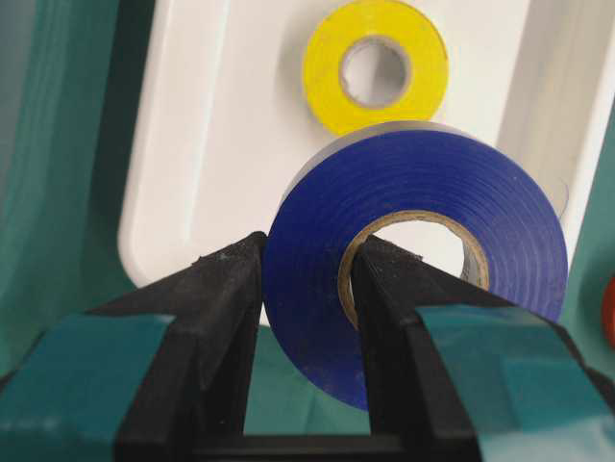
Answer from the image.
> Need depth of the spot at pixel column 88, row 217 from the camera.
Approximately 351 mm
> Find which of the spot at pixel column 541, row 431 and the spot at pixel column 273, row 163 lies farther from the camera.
The spot at pixel column 273, row 163
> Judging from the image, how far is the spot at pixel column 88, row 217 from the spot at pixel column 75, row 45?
Approximately 96 mm
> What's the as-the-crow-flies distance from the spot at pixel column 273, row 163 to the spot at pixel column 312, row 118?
Approximately 33 mm
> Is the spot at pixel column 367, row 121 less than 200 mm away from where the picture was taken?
No
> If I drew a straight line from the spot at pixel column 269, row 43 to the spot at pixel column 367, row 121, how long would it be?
Approximately 71 mm
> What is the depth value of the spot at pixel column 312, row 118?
Approximately 336 mm
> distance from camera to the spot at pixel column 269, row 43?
Approximately 334 mm
